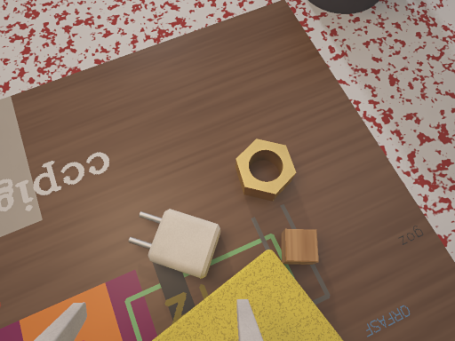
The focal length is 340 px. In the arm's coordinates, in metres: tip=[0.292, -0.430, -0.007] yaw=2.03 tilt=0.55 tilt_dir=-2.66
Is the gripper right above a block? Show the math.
Block: at (299, 247)
Going straight down, the gripper lands at: (181, 304)
Offset right in the picture ≈ 0.081 m
Offset up in the picture ≈ 0.035 m
Picture right, in the arm's axes = (cos(yaw), sin(yaw)) = (cos(2.03), sin(2.03)) = (-0.443, 0.896)
Picture up, in the arm's axes = (-sin(yaw), cos(yaw)) = (-0.896, -0.443)
Move = offset right × picture right + offset up × picture up = 0.081 × (-0.443, 0.896) + 0.035 × (-0.896, -0.443) = (-0.067, 0.057) m
Goal = tip + move = (0.292, -0.430) + (-0.067, 0.057) = (0.225, -0.373) m
Distance to move = √((-0.067)² + 0.057²) = 0.088 m
Lined up (within 0.02 m)? 0.088 ≥ 0.02, so no
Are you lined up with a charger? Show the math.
Charger: at (181, 242)
Going straight down, the gripper lands at: (181, 304)
Offset right in the picture ≈ 0.003 m
Offset up in the picture ≈ 0.039 m
Picture right, in the arm's axes = (cos(yaw), sin(yaw)) = (cos(2.03), sin(2.03)) = (-0.443, 0.896)
Picture up, in the arm's axes = (-sin(yaw), cos(yaw)) = (-0.896, -0.443)
Move = offset right × picture right + offset up × picture up = 0.003 × (-0.443, 0.896) + 0.039 × (-0.896, -0.443) = (-0.036, -0.015) m
Goal = tip + move = (0.292, -0.430) + (-0.036, -0.015) = (0.256, -0.445) m
Distance to move = √((-0.036)² + (-0.015)²) = 0.039 m
Lined up (within 0.02 m)? 0.039 ≥ 0.02, so no
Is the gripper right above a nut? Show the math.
Nut: at (267, 154)
Going straight down, the gripper lands at: (181, 304)
Offset right in the picture ≈ 0.064 m
Offset up in the picture ≈ 0.105 m
Picture right, in the arm's axes = (cos(yaw), sin(yaw)) = (cos(2.03), sin(2.03)) = (-0.443, 0.896)
Picture up, in the arm's axes = (-sin(yaw), cos(yaw)) = (-0.896, -0.443)
Move = offset right × picture right + offset up × picture up = 0.064 × (-0.443, 0.896) + 0.105 × (-0.896, -0.443) = (-0.122, 0.011) m
Goal = tip + move = (0.292, -0.430) + (-0.122, 0.011) = (0.170, -0.419) m
Distance to move = √((-0.122)² + 0.011²) = 0.122 m
Lined up (within 0.02 m)? 0.122 ≥ 0.02, so no
